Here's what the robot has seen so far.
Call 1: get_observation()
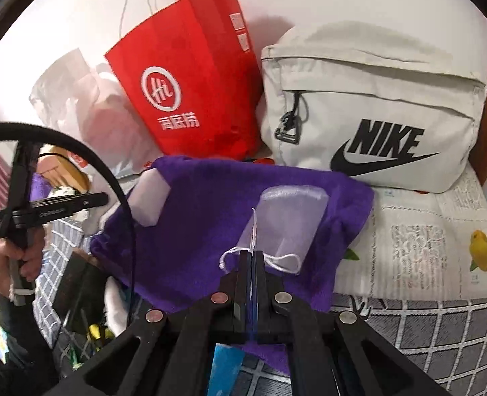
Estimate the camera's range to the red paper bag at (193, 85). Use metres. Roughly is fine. roughly 0.25 meters
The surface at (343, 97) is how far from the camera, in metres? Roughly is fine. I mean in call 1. roughly 0.19 meters
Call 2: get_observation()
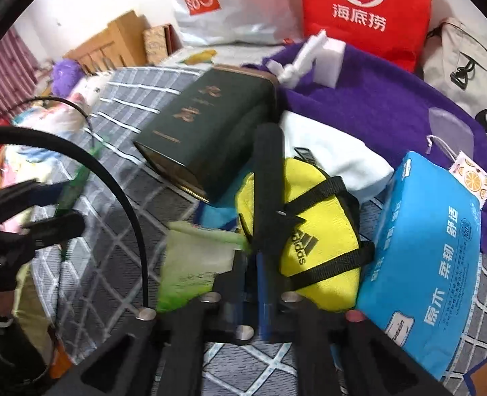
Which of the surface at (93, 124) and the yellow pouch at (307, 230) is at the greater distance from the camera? the surface at (93, 124)
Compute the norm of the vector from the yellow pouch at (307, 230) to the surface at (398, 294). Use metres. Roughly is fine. roughly 0.07 meters
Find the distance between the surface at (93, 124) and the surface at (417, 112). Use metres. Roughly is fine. roughly 0.52 meters
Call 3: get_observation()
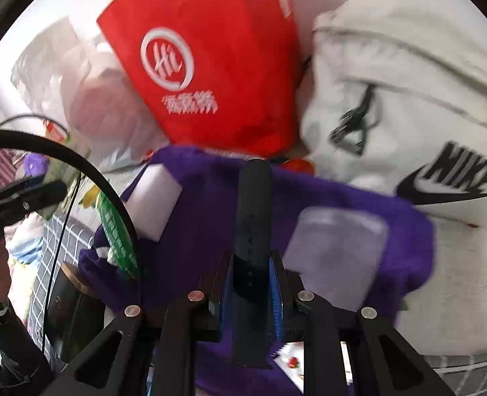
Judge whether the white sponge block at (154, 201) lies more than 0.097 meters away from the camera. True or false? true
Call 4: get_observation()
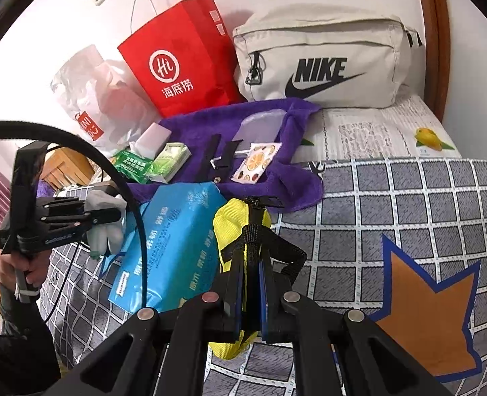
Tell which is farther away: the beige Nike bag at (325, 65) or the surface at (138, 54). the surface at (138, 54)
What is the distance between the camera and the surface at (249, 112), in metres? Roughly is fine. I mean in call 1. roughly 0.30 meters
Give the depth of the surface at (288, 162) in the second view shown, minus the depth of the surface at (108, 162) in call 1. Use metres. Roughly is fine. -0.24 meters
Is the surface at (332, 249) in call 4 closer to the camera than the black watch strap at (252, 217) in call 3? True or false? false
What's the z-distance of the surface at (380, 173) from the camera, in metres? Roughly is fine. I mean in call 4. roughly 0.20 meters
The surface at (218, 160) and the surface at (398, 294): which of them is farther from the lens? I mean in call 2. the surface at (218, 160)
